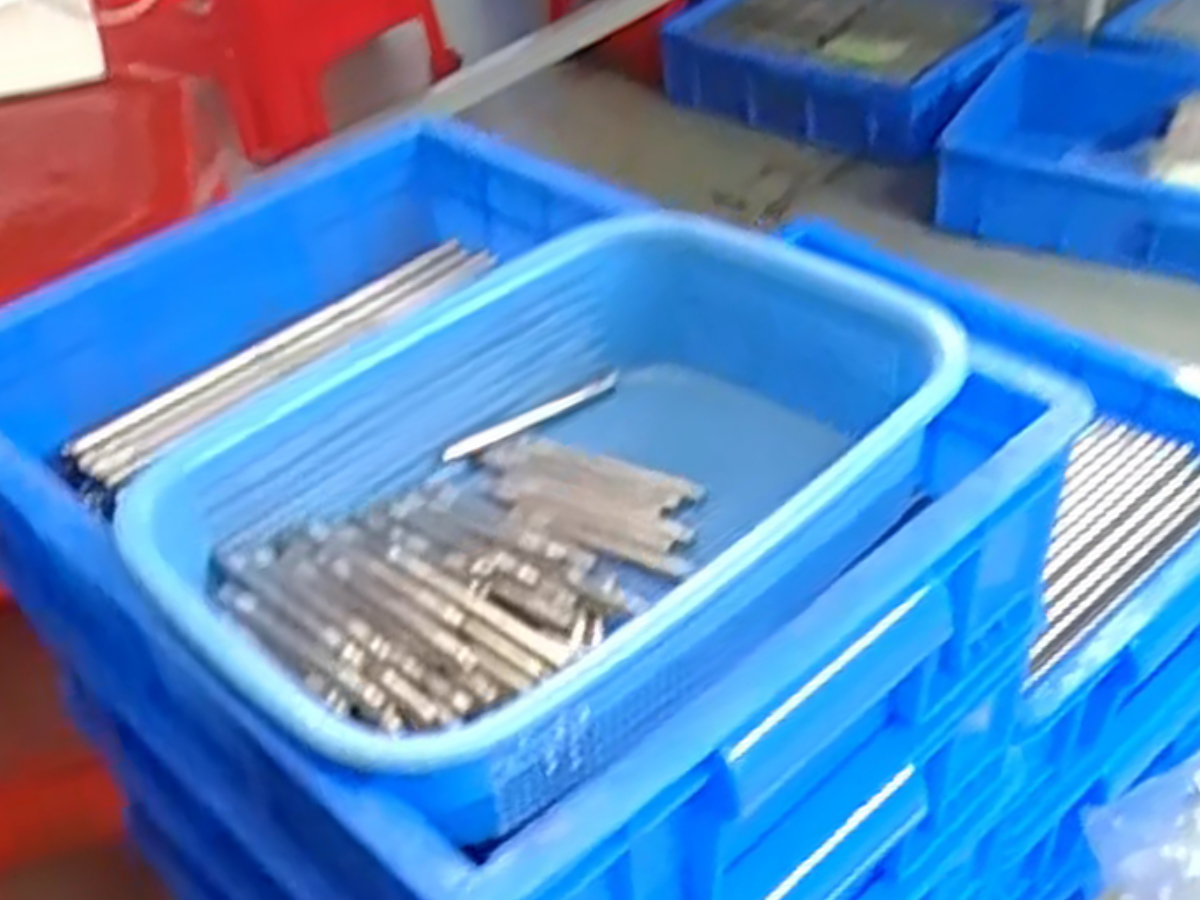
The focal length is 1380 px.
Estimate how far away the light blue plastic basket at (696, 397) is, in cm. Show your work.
Opposite edges: (288, 736), (894, 285)
True size ≈ 28.8 cm
Size in the image = √((894 − 288)² + (736 − 285)²) = 755 px
Distance from the camera = focal length × true size / size in the image = 1380 × 28.8 / 755 = 52.6 cm
